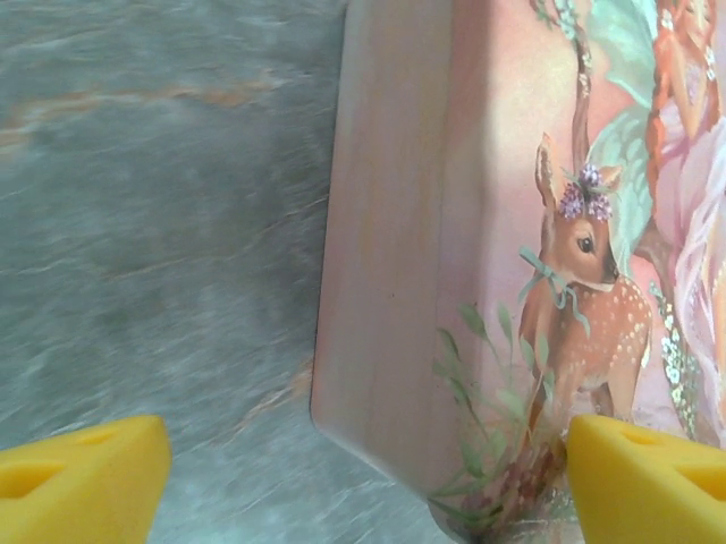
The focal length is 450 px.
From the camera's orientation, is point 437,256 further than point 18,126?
No

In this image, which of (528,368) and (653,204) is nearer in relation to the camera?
(528,368)

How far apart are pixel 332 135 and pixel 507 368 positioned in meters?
0.114

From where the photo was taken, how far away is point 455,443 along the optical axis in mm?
82

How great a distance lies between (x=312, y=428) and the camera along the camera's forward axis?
15.6 cm

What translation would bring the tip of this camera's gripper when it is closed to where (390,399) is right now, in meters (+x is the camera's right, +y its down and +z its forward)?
(0.006, -0.006, 0.009)

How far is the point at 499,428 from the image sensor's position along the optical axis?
8.2cm

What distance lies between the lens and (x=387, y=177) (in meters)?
0.119

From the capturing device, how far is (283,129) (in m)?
0.157

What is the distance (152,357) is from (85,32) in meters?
0.098

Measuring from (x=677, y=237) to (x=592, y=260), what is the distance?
3.6 centimetres

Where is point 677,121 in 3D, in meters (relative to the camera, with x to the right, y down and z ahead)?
(0.084, -0.040, 0.116)

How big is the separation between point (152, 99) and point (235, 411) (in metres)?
0.102

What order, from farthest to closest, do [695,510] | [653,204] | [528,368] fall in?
[653,204] > [528,368] > [695,510]

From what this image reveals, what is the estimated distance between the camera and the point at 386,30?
13.1cm

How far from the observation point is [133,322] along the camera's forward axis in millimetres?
132

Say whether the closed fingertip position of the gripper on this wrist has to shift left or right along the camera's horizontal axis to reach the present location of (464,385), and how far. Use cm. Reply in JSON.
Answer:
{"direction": "right", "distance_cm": 1.9}

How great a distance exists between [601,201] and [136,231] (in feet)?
0.414

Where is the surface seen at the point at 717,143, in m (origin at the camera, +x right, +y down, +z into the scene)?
(0.103, -0.037, 0.126)

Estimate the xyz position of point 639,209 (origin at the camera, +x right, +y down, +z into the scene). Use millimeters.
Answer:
(68, -15, 107)

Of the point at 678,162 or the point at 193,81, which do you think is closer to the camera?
the point at 678,162

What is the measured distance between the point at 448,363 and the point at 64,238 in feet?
0.365

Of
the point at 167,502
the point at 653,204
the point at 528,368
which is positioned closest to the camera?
the point at 528,368

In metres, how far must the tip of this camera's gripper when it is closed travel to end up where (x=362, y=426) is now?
0.022

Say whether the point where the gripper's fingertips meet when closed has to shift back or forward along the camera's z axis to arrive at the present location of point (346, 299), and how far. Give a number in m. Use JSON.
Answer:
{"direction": "forward", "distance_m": 0.042}

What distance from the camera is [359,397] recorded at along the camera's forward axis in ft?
0.389

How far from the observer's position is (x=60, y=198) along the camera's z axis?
0.125 m
